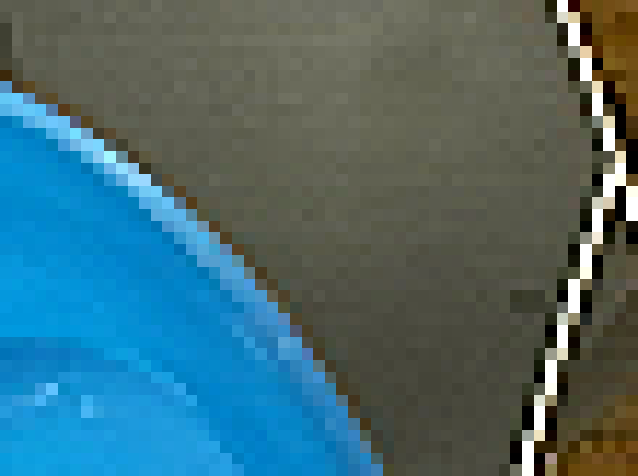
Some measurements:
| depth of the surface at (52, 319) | 178 millimeters |
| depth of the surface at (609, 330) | 393 millimeters |
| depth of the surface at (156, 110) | 444 millimeters |
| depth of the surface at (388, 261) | 409 millimeters |
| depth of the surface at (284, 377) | 118 millimeters |
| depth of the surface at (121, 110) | 450 millimeters |
